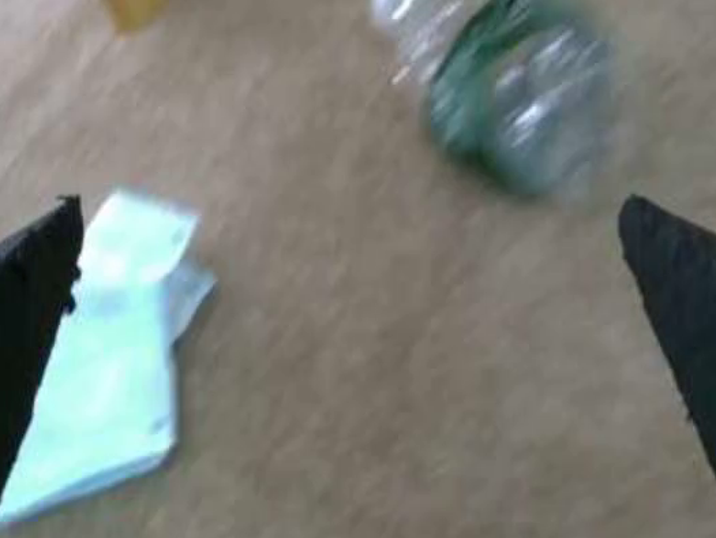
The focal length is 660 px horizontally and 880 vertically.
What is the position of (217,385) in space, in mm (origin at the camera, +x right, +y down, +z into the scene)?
(-58, 36, 274)

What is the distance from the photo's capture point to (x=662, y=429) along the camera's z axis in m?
0.216

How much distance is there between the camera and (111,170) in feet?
1.281

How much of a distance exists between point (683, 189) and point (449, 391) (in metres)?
0.110

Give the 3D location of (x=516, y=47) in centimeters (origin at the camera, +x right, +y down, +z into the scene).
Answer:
(6.3, -6.6, 26.8)

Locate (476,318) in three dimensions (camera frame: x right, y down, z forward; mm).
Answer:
(45, 14, 258)

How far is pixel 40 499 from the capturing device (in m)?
0.260

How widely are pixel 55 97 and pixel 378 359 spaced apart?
32.8 centimetres

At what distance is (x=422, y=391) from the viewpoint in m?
0.247

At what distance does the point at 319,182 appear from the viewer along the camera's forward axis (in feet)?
1.075

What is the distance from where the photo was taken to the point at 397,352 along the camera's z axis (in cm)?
25.9

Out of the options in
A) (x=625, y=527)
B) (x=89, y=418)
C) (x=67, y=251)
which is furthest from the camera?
(x=89, y=418)

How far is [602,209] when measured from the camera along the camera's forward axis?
270mm

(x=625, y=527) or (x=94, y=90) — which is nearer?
(x=625, y=527)

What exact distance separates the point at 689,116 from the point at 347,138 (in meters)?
0.153

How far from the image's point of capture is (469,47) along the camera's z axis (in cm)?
27.8

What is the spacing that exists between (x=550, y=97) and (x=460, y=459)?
12.3 centimetres

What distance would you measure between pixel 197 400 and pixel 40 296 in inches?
6.90

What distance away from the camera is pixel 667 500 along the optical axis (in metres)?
0.204

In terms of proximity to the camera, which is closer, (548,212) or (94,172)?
(548,212)

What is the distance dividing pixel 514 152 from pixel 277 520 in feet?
0.497

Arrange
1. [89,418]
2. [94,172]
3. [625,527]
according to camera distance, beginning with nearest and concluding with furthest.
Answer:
1. [625,527]
2. [89,418]
3. [94,172]
